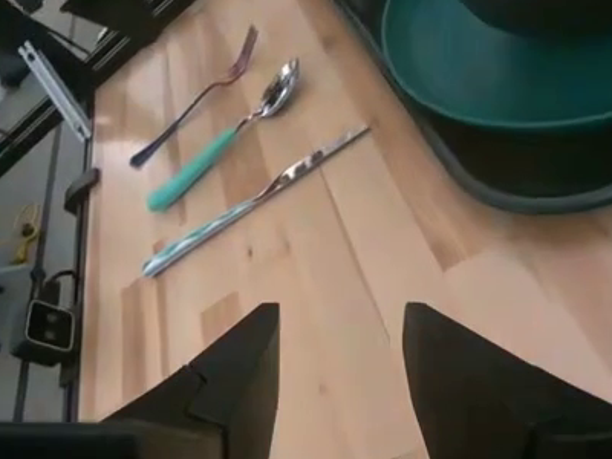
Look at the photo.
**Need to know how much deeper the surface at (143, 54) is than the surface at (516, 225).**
42.9 cm

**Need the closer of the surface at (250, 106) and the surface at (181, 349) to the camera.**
the surface at (181, 349)

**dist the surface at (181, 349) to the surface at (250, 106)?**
23.7 cm

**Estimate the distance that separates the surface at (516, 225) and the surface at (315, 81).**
23.2 cm

